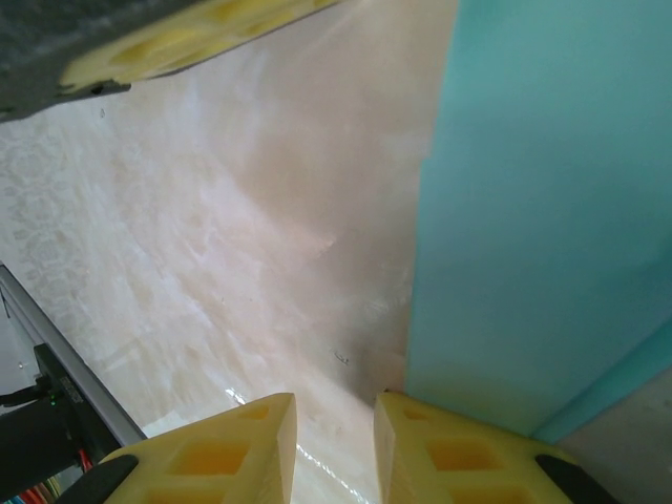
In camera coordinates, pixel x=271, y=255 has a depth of 108 millimetres.
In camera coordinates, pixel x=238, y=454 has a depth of 70 millimetres.
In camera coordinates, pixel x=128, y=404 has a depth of 246 millimetres.
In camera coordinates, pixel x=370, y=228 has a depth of 83 millimetres.
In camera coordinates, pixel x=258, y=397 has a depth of 131 millimetres.
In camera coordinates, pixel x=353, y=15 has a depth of 73 millimetres.
